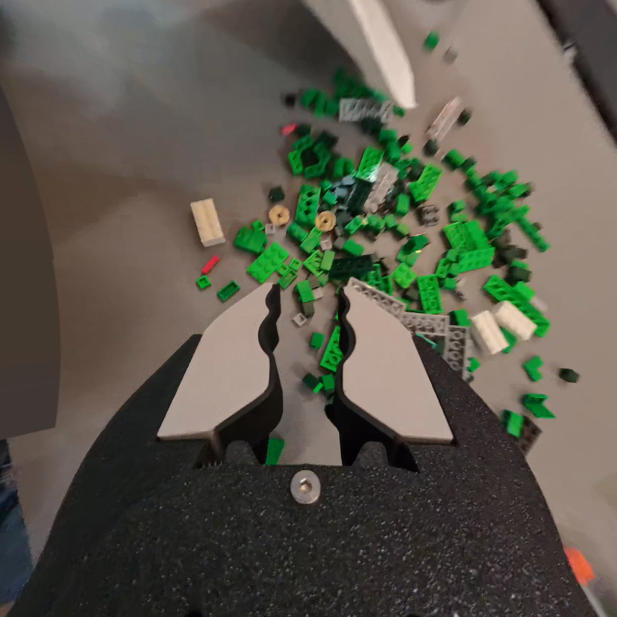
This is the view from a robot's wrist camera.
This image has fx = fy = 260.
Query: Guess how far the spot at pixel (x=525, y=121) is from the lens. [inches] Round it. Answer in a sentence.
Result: The spot at pixel (x=525, y=121) appears at a camera distance of 10 inches.
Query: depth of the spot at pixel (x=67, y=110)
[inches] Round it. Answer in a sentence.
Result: From where the picture was taken, the spot at pixel (x=67, y=110) is about 8 inches away.
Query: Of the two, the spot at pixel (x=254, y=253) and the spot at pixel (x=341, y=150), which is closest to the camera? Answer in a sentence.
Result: Between the spot at pixel (x=254, y=253) and the spot at pixel (x=341, y=150), the one more in the foreground is the spot at pixel (x=254, y=253).
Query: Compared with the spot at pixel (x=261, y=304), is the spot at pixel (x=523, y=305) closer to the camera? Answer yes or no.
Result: No
